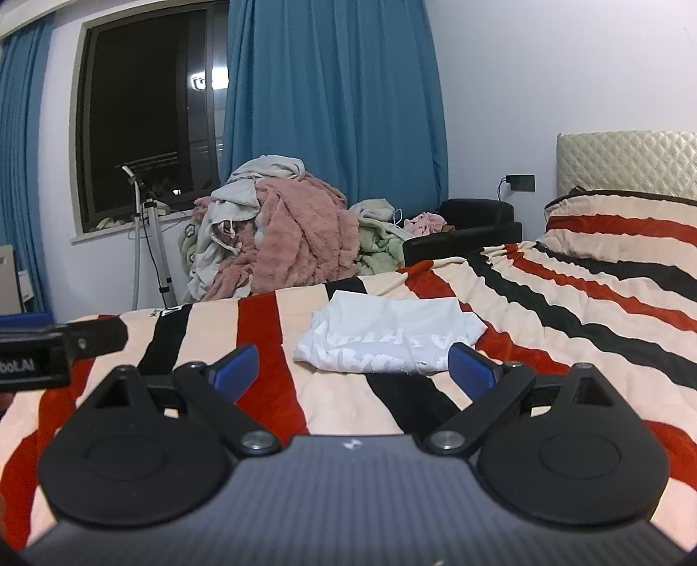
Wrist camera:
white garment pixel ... (388, 335)
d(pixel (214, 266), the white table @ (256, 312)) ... no white table in view
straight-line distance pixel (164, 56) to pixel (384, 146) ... 5.1 ft
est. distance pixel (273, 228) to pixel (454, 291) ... 2.5 ft
